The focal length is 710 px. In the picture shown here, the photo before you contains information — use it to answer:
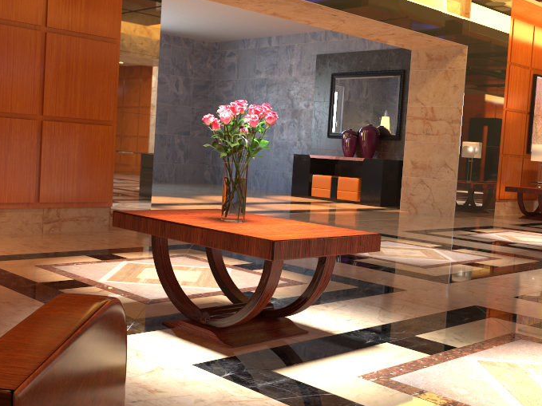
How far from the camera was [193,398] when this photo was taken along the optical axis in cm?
250

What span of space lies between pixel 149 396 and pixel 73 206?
14.7 feet

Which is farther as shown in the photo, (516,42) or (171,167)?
(171,167)

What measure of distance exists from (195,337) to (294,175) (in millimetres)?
11132

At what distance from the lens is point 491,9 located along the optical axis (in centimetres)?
1176

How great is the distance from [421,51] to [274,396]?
402 inches

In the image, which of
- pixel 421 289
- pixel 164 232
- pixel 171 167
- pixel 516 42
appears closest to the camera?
pixel 164 232

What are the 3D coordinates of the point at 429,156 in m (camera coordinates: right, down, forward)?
(2.61, -0.77, 11.86)

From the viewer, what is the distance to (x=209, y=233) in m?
3.09

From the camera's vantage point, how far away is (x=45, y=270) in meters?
4.68

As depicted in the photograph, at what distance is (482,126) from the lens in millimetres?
11915

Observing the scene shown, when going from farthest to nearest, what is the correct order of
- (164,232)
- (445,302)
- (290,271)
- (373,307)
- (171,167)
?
(171,167)
(290,271)
(445,302)
(373,307)
(164,232)

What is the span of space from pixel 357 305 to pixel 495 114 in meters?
8.82

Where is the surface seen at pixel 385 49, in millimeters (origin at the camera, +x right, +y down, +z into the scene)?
(2193, -2954, 13718)

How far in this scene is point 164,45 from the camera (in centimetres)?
1630

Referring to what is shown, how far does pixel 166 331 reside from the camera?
3369 millimetres

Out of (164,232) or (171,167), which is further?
(171,167)

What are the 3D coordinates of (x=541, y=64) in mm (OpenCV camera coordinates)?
(5009, -2578, 13361)

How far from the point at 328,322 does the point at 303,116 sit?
11.7m

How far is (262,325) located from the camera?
11.4 ft

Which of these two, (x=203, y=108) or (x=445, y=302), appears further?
(x=203, y=108)

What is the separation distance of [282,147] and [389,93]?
297 cm

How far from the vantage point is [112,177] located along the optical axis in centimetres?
696
